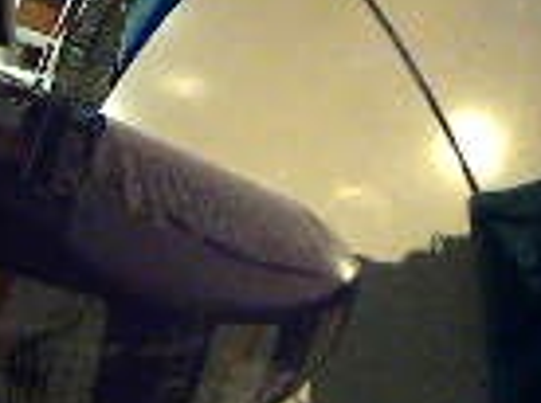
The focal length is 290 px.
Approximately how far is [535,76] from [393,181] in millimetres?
116

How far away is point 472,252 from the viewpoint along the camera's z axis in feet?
0.459

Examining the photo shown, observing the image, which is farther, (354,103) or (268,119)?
(268,119)

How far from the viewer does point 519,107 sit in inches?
5.27

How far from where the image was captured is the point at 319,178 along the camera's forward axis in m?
0.220

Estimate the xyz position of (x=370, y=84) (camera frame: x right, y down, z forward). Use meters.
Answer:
(0.072, -0.087, 0.201)

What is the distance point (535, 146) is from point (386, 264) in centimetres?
11.6

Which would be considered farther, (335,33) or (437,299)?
(335,33)

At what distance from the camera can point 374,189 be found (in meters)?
0.188

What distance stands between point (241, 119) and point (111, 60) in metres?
3.873

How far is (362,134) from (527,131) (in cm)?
10.8

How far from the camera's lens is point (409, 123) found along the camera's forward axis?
6.98 inches

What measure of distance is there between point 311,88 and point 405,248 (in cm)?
15.1

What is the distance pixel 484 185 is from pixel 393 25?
142 mm

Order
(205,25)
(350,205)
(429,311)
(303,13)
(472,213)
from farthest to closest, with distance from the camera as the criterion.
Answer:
1. (205,25)
2. (303,13)
3. (350,205)
4. (429,311)
5. (472,213)

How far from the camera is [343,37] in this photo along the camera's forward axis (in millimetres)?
223

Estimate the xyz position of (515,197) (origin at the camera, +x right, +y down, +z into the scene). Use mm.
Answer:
(113, -3, 109)

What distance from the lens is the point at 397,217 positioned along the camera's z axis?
175mm

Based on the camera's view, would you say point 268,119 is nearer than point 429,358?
No

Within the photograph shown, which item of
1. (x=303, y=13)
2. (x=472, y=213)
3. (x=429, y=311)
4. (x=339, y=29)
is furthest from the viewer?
(x=303, y=13)

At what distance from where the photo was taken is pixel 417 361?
0.492 ft

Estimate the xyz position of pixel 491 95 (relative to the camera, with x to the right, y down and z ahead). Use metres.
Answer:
(0.134, -0.068, 0.146)

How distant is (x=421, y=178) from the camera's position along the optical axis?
0.168 metres
